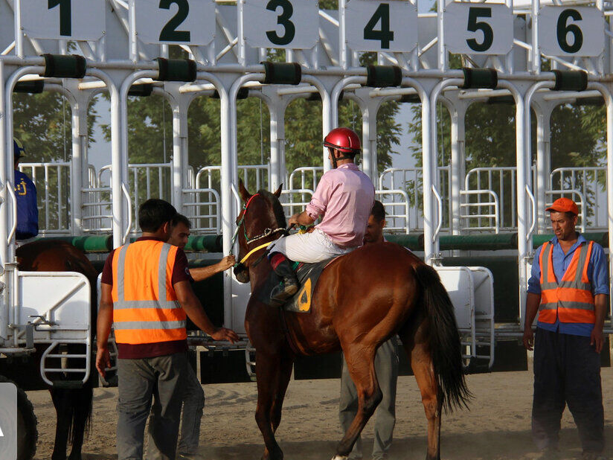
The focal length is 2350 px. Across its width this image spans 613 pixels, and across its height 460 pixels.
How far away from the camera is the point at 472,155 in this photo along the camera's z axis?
45.2m

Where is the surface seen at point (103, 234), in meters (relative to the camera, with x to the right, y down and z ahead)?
(-1.96, 0.04, 22.60)

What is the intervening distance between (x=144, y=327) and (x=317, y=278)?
155 centimetres

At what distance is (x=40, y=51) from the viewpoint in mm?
16932

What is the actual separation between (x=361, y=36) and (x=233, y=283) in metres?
2.37

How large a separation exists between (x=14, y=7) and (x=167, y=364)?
3.46 meters

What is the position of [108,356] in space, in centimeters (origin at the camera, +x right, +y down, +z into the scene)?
(-121, 78, 1438)

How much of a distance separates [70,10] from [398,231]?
29.9 feet

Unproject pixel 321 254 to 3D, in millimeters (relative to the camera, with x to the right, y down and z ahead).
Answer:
(98, 156, 15133)

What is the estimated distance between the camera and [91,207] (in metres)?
24.7

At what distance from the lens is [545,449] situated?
55.8 ft

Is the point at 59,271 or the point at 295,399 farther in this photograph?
the point at 295,399

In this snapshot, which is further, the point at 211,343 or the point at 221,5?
the point at 221,5

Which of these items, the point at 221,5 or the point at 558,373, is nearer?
the point at 558,373

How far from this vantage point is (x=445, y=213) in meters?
28.4

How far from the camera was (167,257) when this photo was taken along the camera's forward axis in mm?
13723

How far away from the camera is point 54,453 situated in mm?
15376

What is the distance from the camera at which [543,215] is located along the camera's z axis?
25.7 m

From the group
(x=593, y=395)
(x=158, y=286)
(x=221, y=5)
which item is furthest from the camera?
(x=221, y=5)

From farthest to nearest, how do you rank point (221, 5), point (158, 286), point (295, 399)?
point (295, 399) > point (221, 5) > point (158, 286)

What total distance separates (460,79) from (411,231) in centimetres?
681

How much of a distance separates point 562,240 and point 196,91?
6942mm

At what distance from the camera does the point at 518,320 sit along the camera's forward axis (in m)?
19.7
